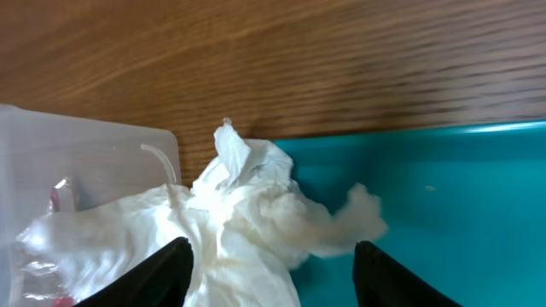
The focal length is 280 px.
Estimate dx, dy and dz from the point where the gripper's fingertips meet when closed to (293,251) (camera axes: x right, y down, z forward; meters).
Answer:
(0.009, 0.008, 0.023)

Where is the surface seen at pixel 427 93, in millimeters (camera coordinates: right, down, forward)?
(67, -26, 119)

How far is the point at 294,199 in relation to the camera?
0.409ft

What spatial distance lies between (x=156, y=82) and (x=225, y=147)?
0.106m

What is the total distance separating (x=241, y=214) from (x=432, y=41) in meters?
0.112

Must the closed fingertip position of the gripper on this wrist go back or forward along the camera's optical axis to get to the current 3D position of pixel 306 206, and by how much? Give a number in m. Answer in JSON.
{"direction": "forward", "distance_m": 0.031}

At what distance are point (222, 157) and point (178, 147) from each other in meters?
0.073

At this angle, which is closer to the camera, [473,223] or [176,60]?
[473,223]

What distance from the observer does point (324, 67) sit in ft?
0.458

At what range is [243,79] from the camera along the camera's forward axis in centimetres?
16.2

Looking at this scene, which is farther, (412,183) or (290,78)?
(290,78)

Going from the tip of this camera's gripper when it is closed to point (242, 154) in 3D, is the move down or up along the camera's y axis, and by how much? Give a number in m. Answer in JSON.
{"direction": "up", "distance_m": 0.033}

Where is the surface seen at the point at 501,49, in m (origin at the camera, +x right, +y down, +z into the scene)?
(0.089, -0.041, 0.107)

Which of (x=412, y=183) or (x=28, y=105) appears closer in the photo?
(x=412, y=183)

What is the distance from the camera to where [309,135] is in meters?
0.145

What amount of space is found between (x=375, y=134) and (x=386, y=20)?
0.176 feet

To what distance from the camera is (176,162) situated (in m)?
0.175

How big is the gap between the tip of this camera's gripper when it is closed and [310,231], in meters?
0.031

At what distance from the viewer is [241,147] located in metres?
0.122

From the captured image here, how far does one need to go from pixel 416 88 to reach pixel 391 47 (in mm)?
22

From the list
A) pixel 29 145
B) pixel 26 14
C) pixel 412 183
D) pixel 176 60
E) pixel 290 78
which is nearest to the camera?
pixel 29 145

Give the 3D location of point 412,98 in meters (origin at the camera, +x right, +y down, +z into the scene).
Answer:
(0.061, -0.025, 0.122)

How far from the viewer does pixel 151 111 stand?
0.649ft

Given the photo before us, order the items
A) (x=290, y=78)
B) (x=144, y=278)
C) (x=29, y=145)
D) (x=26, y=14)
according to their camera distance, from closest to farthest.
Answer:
(x=144, y=278) → (x=29, y=145) → (x=290, y=78) → (x=26, y=14)

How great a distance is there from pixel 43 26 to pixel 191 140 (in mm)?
216

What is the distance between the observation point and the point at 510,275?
106 mm

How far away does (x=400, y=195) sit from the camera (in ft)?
0.403
